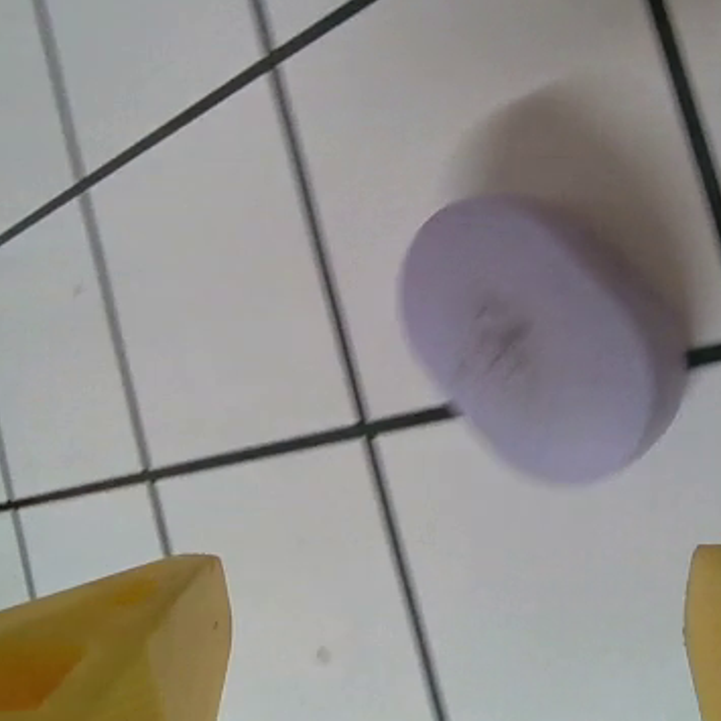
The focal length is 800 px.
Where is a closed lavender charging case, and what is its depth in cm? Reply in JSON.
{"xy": [541, 334], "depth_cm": 14.2}
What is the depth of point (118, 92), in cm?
25.3
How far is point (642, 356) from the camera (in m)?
0.13
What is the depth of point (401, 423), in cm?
19.7
